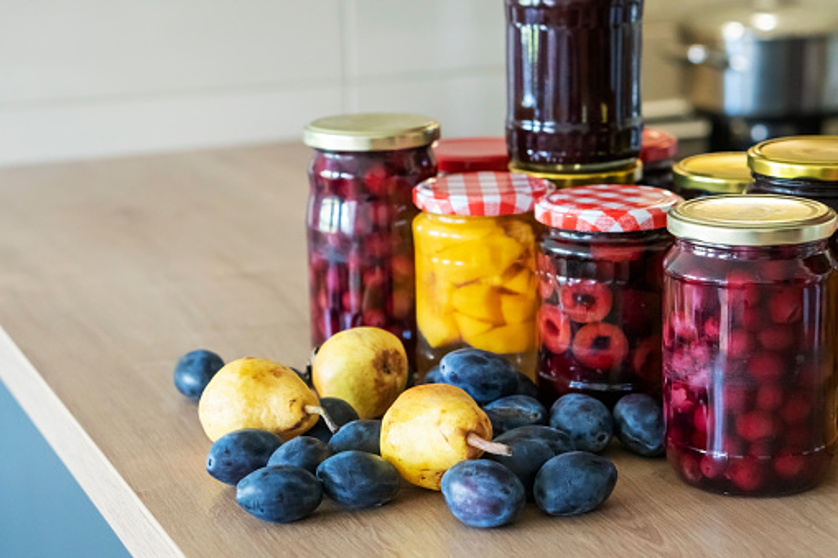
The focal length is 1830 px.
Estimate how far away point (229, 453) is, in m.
0.921
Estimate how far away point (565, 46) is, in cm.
104.7
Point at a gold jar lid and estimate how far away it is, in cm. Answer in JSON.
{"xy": [751, 219], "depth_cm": 88.7}
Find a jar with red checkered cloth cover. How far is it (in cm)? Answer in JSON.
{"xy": [601, 290], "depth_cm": 96.3}
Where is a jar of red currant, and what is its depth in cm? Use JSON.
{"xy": [749, 343], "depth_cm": 88.4}
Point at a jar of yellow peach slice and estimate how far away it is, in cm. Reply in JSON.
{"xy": [476, 267], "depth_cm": 101.1}
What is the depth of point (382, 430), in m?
0.932
